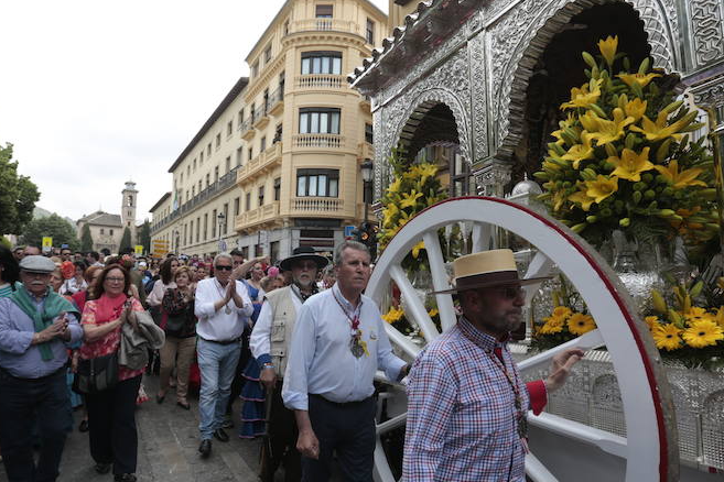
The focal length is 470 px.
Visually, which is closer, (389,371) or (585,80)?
(389,371)

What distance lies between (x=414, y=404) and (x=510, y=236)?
8.16 feet

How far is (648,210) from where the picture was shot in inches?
94.5

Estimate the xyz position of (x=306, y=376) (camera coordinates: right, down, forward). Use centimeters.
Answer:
(-30, 74, 249)

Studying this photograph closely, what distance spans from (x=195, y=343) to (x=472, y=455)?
5167 mm

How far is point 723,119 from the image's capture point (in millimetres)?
2304

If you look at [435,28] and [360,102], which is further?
[360,102]

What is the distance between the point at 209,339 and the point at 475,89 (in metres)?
3.20

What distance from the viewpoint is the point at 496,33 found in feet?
11.7

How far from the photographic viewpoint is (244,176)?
27.5m

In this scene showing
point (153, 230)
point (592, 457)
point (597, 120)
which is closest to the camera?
point (592, 457)

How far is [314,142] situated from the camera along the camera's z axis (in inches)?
911

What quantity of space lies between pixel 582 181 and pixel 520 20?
1421mm

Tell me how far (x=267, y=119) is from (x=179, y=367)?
2190 centimetres

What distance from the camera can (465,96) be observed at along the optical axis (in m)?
3.85

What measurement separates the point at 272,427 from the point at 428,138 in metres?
3.69

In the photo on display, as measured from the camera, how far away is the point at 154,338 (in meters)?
3.63

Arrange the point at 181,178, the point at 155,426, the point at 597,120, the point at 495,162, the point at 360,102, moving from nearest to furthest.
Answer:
the point at 597,120 < the point at 495,162 < the point at 155,426 < the point at 360,102 < the point at 181,178

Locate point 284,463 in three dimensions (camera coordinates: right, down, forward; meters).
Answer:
(-0.60, 1.72, 3.49)

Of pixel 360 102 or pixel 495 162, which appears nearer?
pixel 495 162

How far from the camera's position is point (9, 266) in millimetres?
3465

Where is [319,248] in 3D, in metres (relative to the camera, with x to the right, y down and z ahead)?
(-2.17, 0.38, 22.85)

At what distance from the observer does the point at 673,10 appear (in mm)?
2503
